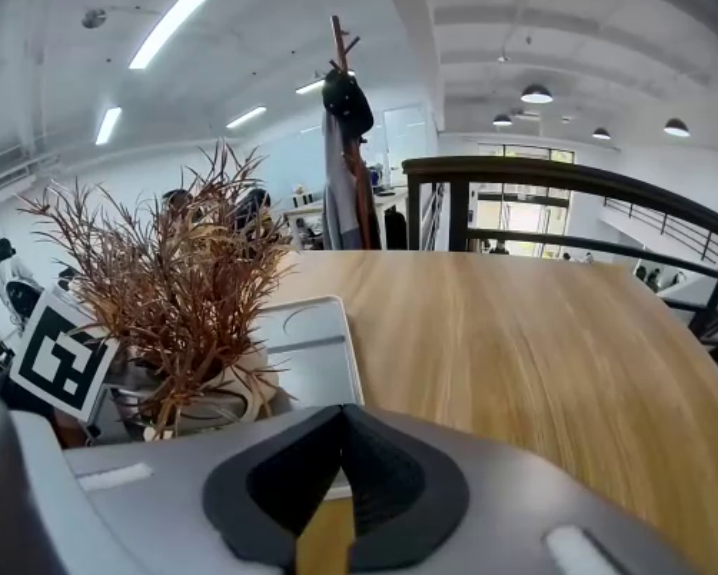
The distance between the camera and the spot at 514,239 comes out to 621 millimeters.
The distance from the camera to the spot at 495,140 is 4668 millimeters.
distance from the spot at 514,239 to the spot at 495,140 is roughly 6331 millimeters
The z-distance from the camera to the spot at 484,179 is 571 millimeters.
